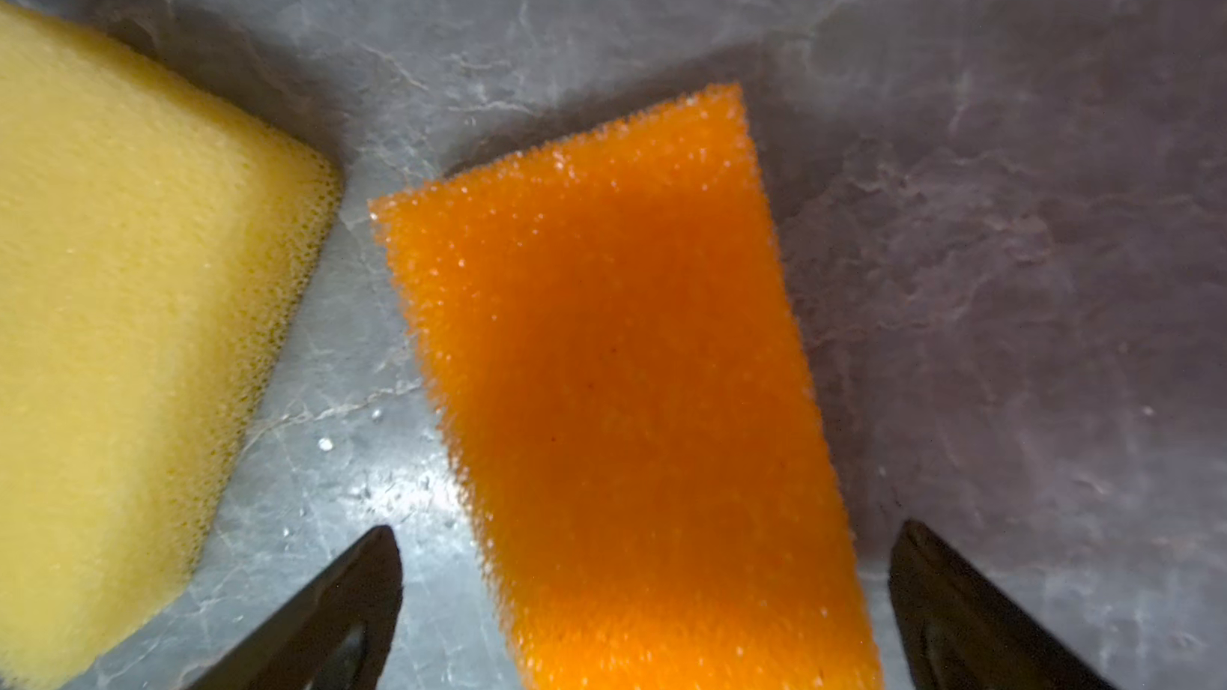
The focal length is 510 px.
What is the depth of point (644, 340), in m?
0.096
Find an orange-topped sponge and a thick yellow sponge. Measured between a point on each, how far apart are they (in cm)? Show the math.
Orange-topped sponge: pixel (620, 392), depth ≈ 9.7 cm
Thick yellow sponge: pixel (98, 316), depth ≈ 9.0 cm
Difference across the image ≈ 9.4 cm
Depth difference = 9.7 − 9.0 = 0.7 cm
Straight-line distance = √(difference across the image² + depth difference²) = √(9.4² + 0.7²) = 9.4 cm
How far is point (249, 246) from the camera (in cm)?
9.3
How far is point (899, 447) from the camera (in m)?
0.112
